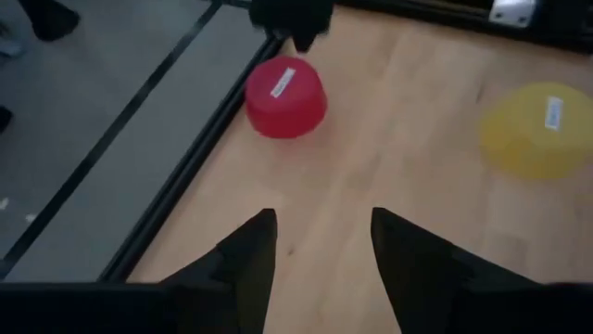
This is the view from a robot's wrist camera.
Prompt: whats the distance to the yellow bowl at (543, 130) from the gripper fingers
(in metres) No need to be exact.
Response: 0.34 metres

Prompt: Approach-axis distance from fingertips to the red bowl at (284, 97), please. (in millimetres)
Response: 301 millimetres

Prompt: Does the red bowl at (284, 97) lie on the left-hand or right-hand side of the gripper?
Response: left

